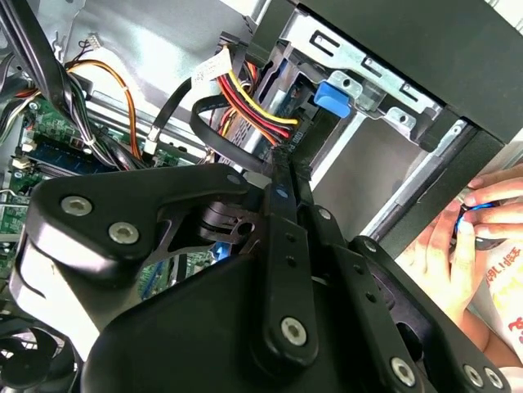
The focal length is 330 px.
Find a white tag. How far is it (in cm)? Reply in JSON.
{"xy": [218, 65], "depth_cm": 15.9}
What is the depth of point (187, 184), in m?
0.096
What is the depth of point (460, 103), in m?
0.140
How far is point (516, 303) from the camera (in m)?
0.485
